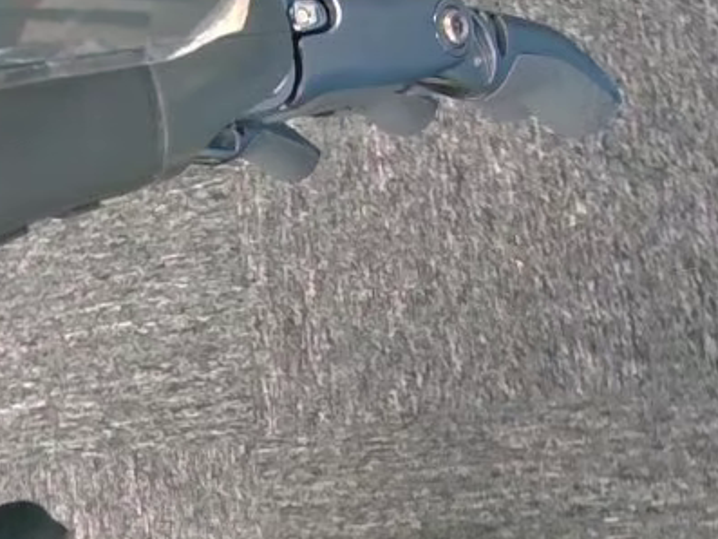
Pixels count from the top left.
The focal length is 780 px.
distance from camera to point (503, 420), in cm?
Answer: 67.5 cm.
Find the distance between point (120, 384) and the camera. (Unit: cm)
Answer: 80.4 cm.
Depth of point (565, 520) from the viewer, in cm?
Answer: 64.4 cm.
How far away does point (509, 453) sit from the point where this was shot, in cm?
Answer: 66.8 cm.
